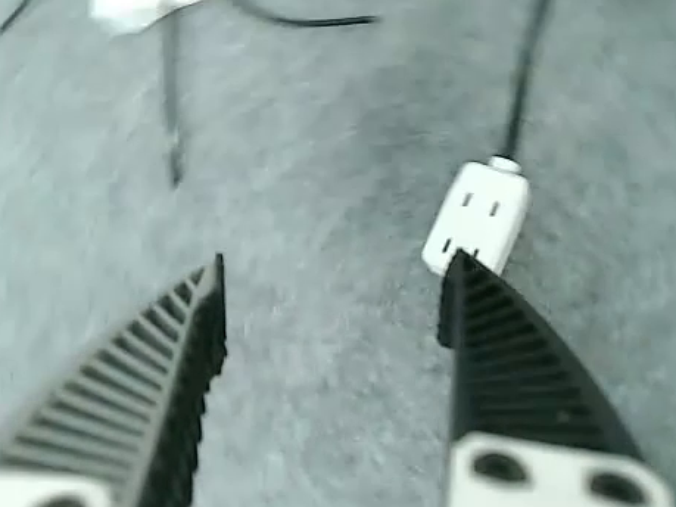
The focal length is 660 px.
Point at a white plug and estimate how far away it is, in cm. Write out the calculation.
Position in the image: (482, 214)
Endpoints: (442, 204), (516, 235)
Span in pixels = √((516 - 442)² + (235 - 204)²) = 80 px
True span ≈ 3.3 cm
Depth = focal length × true span / span in pixels = 660 × 3.3 / 80 = 27.2 cm
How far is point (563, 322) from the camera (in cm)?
27.6
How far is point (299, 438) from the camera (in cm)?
31.1
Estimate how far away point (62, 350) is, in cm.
38.4
